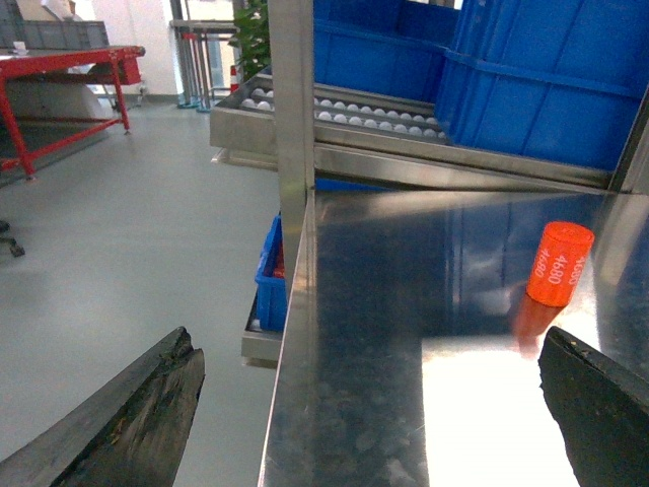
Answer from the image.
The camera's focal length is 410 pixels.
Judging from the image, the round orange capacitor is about 9.4 cm long.
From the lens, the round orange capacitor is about 41.6 cm away.
